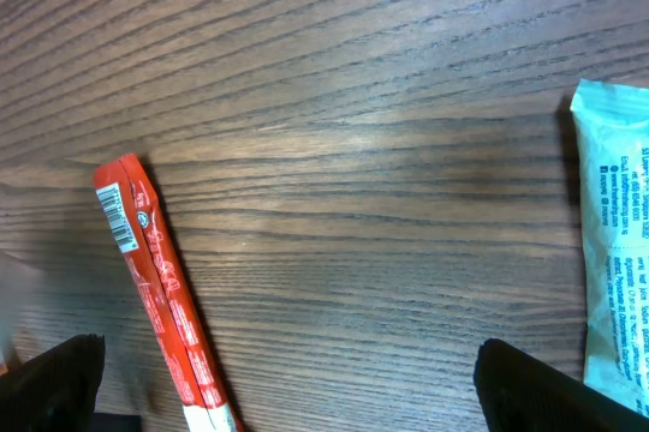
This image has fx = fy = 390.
If the rule is 'grab the orange wrapper unless it is farther from the camera than the teal packet at (626,115)', should the orange wrapper be grabbed?
no
Suppose the camera faces due south. Is the orange wrapper on the east or west side of the teal packet at (626,115)?
east
From the camera's view, a person staring at the orange wrapper hears 'look at the teal packet at (626,115)'. Which way do they turn, right or left?
right
With two side-by-side cameras at this spot, which would have the smaller pixel offset between views: the orange wrapper or the teal packet at (626,115)?
the orange wrapper
Would the teal packet at (626,115) have a bigger row number than the orange wrapper in an image array where row 0 is the top?
no
With y measured upward from the image's bottom edge, which of the orange wrapper or the teal packet at (626,115) comes first when sorting by y descending?
the teal packet
